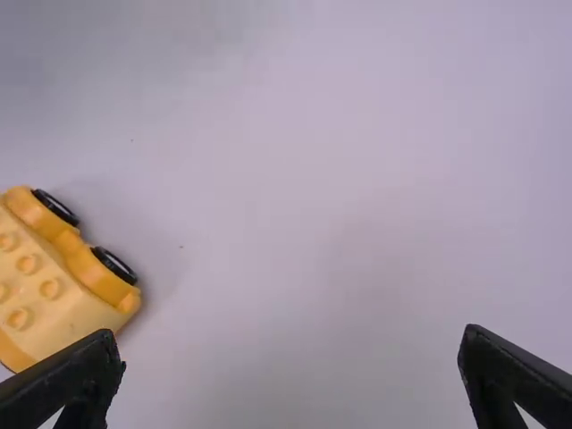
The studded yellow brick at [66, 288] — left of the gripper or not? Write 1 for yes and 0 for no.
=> 1
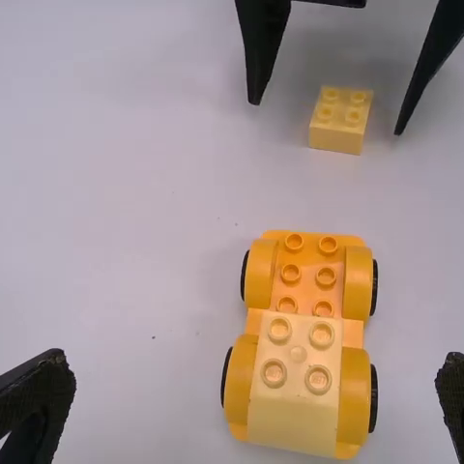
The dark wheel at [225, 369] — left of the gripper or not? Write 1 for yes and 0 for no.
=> 1
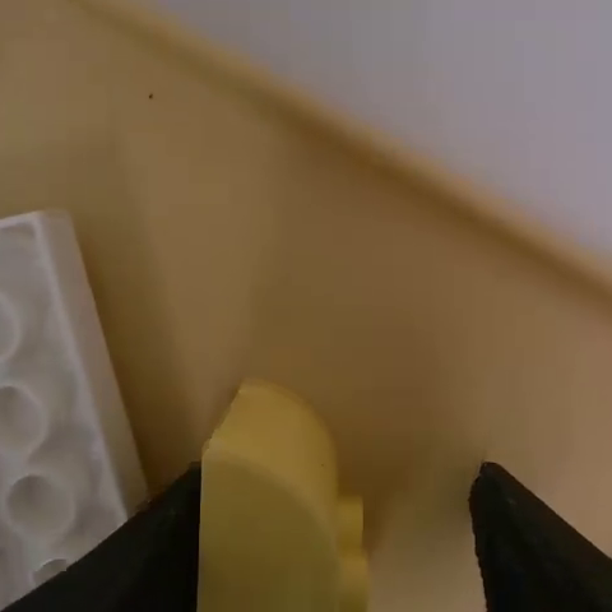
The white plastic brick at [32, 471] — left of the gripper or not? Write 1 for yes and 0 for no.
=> 1
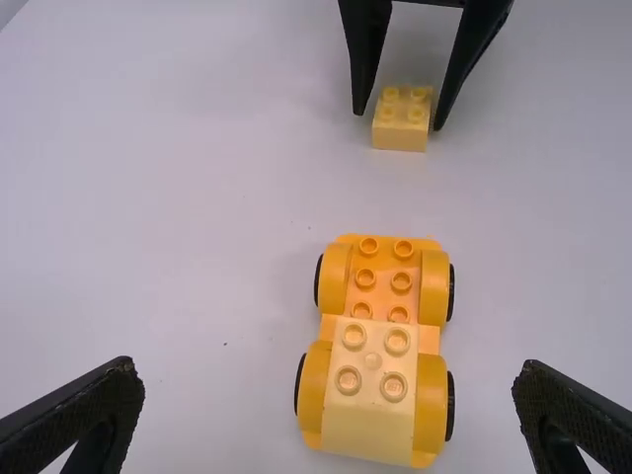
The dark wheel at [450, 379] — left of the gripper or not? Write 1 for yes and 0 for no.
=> 0
